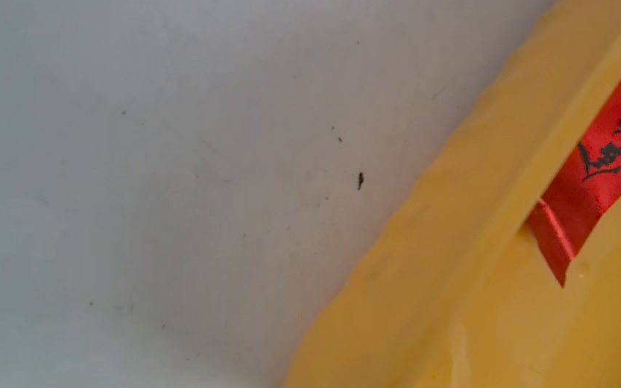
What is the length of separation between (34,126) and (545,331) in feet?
0.49

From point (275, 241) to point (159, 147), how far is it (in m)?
0.04

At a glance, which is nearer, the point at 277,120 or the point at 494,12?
the point at 277,120

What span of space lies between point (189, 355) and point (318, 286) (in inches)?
1.54

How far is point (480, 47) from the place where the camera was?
157 millimetres

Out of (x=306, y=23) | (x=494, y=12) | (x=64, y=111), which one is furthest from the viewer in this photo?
(x=494, y=12)

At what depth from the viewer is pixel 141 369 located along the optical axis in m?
0.12

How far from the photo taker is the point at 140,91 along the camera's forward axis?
12.1cm

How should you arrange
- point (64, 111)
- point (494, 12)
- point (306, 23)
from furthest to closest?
point (494, 12), point (306, 23), point (64, 111)

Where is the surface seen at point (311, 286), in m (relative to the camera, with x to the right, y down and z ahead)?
(0.000, 0.025, 0.139)

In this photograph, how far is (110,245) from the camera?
12.0 centimetres

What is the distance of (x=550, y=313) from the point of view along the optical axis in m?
0.15

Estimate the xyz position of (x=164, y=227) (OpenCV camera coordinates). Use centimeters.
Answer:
(-3.7, 0.8, 12.4)

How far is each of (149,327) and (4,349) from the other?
3.3cm

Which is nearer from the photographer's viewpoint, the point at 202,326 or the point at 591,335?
the point at 202,326

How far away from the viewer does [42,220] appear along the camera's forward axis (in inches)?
4.49

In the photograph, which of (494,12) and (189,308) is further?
(494,12)

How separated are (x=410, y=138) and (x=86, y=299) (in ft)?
0.32

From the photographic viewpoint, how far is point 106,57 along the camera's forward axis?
11.8 cm

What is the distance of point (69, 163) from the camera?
0.12 meters

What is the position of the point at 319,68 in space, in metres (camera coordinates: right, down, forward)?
(0.002, -0.033, 0.138)

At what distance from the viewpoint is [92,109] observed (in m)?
0.12
